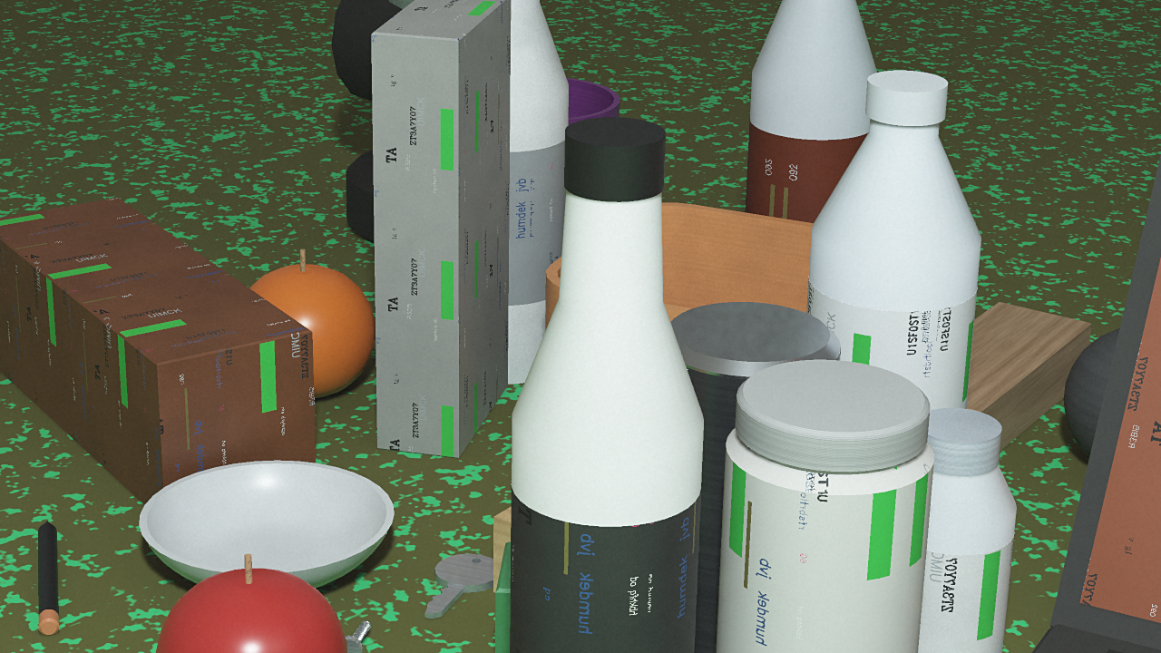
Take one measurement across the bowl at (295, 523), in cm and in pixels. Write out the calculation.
Real span ≈ 9.8 cm
Edges: (140, 519), (389, 526)
Span in the image = √((389 - 140)² + (526 - 519)²) = 249 px
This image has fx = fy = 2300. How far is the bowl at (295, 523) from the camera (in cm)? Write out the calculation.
Depth = focal length × real span / span in the image = 2300 × 9.8 / 249 = 90.5 cm
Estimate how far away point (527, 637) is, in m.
0.726
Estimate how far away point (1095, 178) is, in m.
1.399
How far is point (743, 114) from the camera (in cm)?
151.0
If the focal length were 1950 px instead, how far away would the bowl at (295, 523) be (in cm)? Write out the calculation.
Depth = focal length × real span / span in the image = 1950 × 9.8 / 249 = 76.7 cm
